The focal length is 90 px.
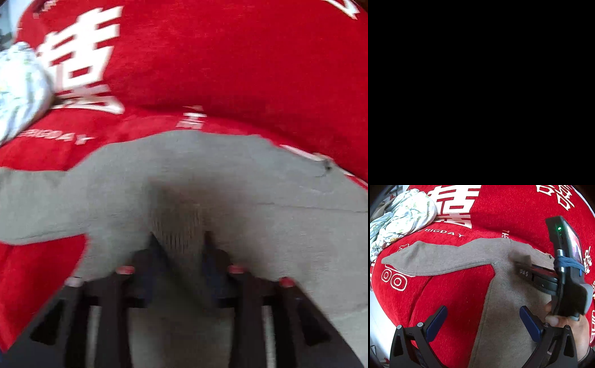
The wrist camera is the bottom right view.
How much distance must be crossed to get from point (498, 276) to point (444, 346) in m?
0.170

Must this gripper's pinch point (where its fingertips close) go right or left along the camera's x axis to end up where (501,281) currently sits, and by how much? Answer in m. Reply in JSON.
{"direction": "right", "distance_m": 0.038}

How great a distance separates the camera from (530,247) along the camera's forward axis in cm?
31.6

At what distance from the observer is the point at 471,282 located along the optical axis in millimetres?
180

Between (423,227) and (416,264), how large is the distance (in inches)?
10.62

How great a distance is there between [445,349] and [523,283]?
0.697ft

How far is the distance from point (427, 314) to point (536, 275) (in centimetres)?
19.6

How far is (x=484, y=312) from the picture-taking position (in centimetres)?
14.2

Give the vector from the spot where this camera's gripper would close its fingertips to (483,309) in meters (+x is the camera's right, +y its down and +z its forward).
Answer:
(0.001, 0.014, 0.015)

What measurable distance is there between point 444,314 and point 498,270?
5.53 inches

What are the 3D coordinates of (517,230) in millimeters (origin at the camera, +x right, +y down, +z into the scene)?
(151, -222, 312)

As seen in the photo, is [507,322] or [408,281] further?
[408,281]

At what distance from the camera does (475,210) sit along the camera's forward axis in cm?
29.2

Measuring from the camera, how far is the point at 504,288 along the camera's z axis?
169 millimetres

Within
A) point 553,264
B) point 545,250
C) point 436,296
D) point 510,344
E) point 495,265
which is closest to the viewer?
point 510,344

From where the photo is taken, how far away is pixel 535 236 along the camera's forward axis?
296 millimetres

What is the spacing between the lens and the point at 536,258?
27.5 cm

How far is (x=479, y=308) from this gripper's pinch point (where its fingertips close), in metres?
0.026

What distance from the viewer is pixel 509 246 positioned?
0.274 metres

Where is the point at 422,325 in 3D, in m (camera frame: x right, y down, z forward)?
(-0.059, 0.044, 0.061)

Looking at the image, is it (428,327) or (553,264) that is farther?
(553,264)

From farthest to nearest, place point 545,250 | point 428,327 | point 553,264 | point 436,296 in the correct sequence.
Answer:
1. point 545,250
2. point 553,264
3. point 436,296
4. point 428,327

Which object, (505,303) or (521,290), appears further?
(521,290)

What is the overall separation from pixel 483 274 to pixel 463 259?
2.66 inches

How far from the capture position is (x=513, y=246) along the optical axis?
28.0cm

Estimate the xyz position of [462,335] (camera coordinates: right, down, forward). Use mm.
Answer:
(-34, 93, 124)

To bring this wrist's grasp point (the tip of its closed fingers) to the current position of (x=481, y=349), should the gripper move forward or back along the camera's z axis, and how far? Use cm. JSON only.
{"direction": "back", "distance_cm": 2.1}
